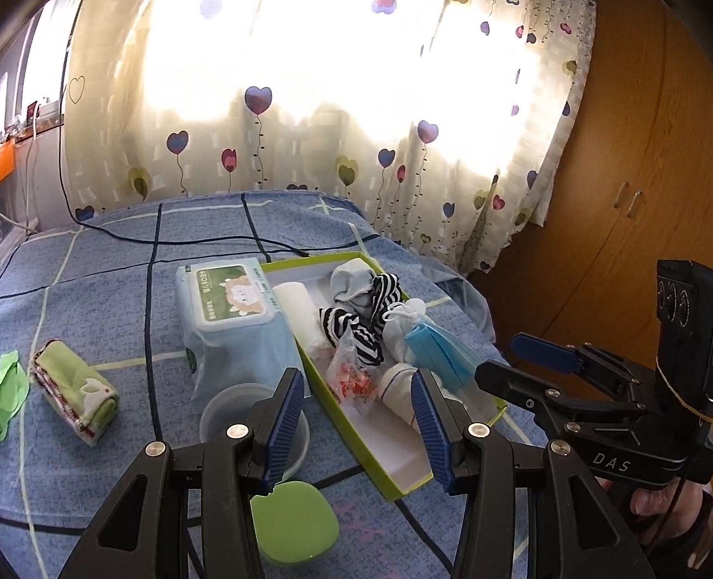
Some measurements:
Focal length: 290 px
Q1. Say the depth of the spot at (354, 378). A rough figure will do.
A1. About 0.23 metres

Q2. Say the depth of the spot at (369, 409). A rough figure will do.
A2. About 0.24 metres

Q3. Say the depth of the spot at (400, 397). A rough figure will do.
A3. About 0.23 metres

